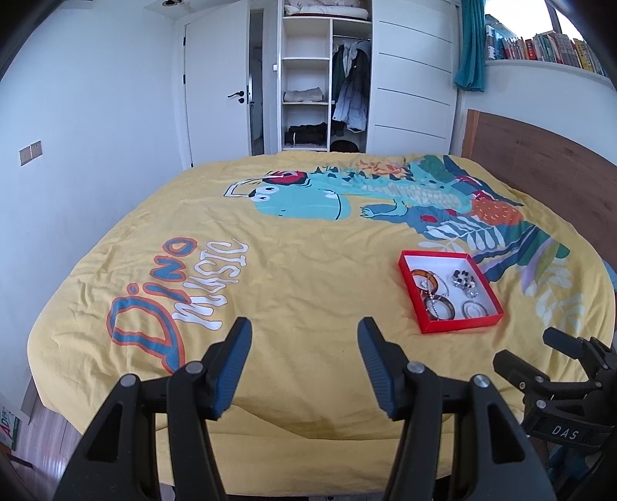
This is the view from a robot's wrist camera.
What is the distance between the camera and the spot at column 488, row 355?
[a] 25.0 inches [b] 12.3 inches [c] 50.6 inches
b
checking depth order, the spot at column 388, row 311 or the spot at column 447, row 395 nearer the camera?
[a] the spot at column 388, row 311 [b] the spot at column 447, row 395
b
Which has the lower depth value, the spot at column 382, row 438 or the spot at column 161, row 86?
[a] the spot at column 161, row 86 [b] the spot at column 382, row 438
b
